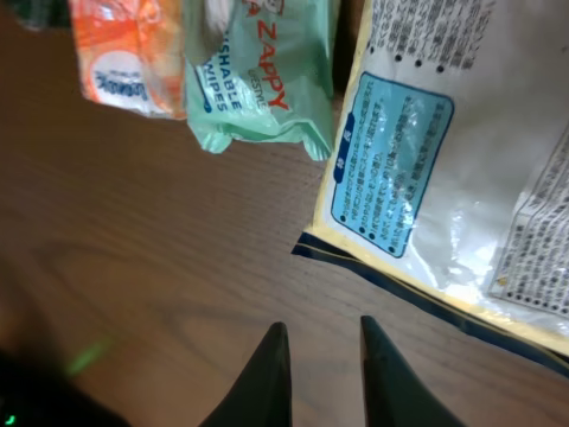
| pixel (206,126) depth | 15 cm |
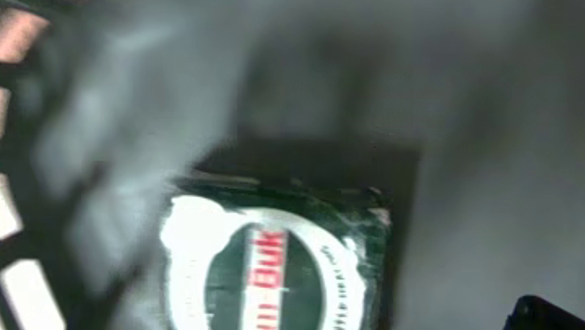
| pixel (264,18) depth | 16 cm |
